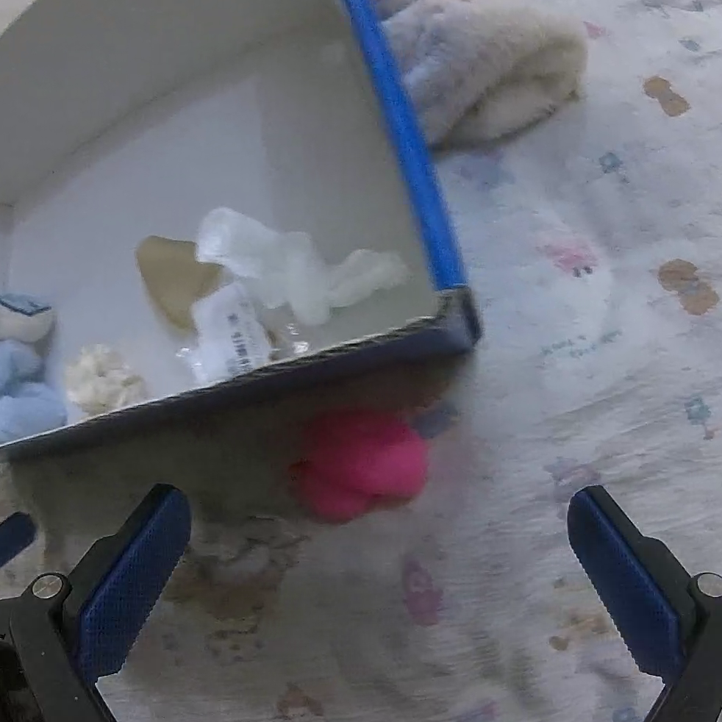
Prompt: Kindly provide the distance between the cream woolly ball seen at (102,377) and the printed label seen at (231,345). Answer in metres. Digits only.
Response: 0.072

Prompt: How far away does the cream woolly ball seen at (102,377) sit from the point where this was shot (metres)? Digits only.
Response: 0.193

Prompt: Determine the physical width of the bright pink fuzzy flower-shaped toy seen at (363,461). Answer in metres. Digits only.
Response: 0.053

